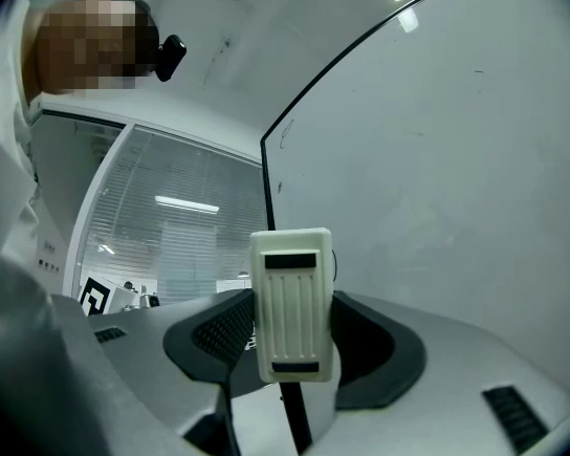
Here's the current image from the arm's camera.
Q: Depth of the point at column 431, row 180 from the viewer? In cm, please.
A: 11.9
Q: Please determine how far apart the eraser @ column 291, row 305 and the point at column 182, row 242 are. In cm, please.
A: 89.7
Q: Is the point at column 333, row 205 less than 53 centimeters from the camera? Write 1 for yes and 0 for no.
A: 1
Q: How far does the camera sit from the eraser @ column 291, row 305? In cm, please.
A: 9.5
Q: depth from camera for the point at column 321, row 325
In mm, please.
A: 90
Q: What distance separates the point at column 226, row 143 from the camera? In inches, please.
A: 48.7
